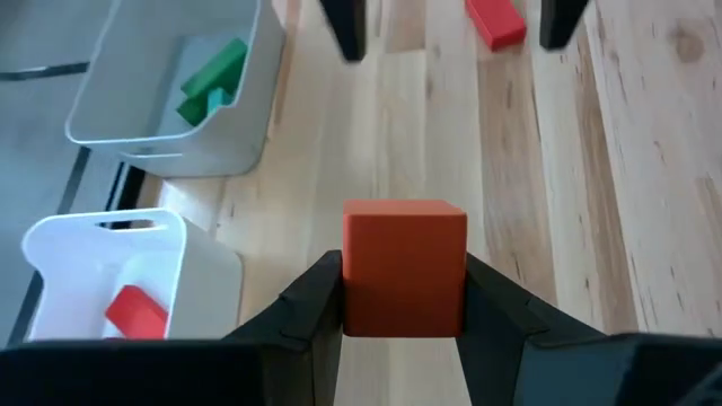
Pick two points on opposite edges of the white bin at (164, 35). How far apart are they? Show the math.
Actual size ≈ 15.6 cm
Opposite edges: (91, 64), (272, 99)
Size in the image = √((272 − 91)² + (99 − 64)²) = 184 px
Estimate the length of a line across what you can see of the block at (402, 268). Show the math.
Actual size ≈ 3.0 cm
Opposite edges: (343, 268), (465, 268)
Size in the image = 465 − 343 = 122 px
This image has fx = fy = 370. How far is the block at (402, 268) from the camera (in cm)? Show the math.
Distance from the camera = focal length × actual size / size in the image = 370 × 3.0 / 122 = 9.1 cm
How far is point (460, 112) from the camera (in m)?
0.303
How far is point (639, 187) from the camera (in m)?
0.249
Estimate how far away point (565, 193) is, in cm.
26.0
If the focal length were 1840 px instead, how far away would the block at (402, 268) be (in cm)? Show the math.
Distance from the camera = focal length × actual size / size in the image = 1840 × 3.0 / 122 = 45.2 cm
